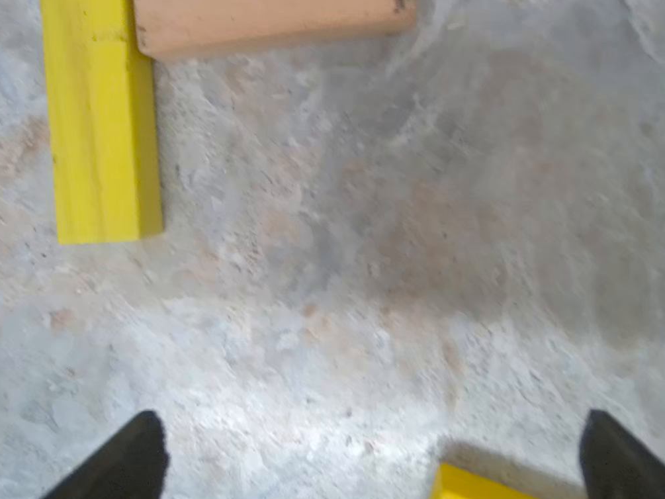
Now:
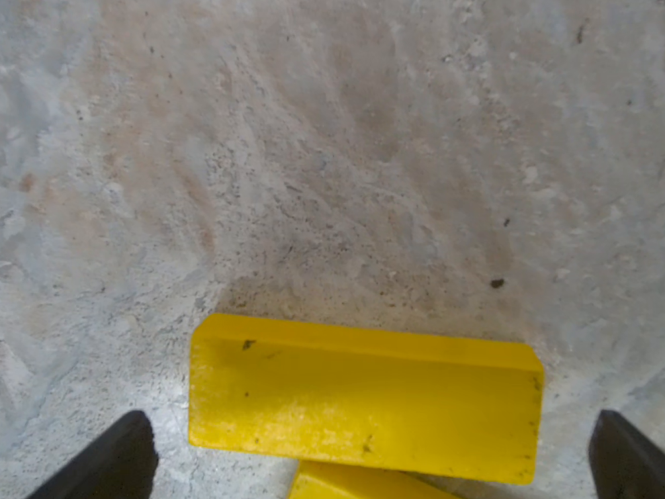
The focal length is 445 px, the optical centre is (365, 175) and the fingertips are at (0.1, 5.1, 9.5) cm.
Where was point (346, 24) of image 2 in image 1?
[613, 260]
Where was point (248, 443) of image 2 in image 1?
out of view
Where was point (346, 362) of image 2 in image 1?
out of view
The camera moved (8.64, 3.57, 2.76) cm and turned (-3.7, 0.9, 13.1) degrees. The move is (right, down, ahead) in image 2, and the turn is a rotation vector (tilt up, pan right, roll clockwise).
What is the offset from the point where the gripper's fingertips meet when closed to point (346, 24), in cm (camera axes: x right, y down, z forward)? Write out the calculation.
In image 1: (613, 260)
Lens distortion: small
With the camera's turn undone = (613, 260) rotated by (3.7, -0.9, -13.1) degrees = (612, 174)
Parallax in x = 612 − 346 = 266 px
Pixels from centre = 612 − 365 = 247 px
Depth = (focal length × move right − pixels from centre × move ahead) ÷ parallax = (445 × 8.64 − 247 × 2.76) ÷ 266 = (3844.8 − 681.72) ÷ 266 = 3163.08 ÷ 266 = 11.9 cm
Right of the camera ≈ -0.5 cm
Down from the camera ≈ -3.8 cm
From the fingertips = (right, down, depth) − fingertips = (-0.5, -3.8, 11.9) − (0.1, 5.1, 9.5) = (-0.6, -8.9, 2.4) cm
Would the fingertips close on that exact spot? no
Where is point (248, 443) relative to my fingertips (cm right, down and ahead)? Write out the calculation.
In image 1: out of view, so can't triangulate
Depth ≈ 11.8 cm
Right of the camera ≈ -3.1 cm
Down from the camera ≈ 6.6 cm
From the fingertips = (right, down, depth) − fingertips = (-3.1, 6.6, 11.8) − (0.1, 5.1, 9.5) = (-3.2, 1.5, 2.3) cm
Would the fingertips close on that exact spot? no
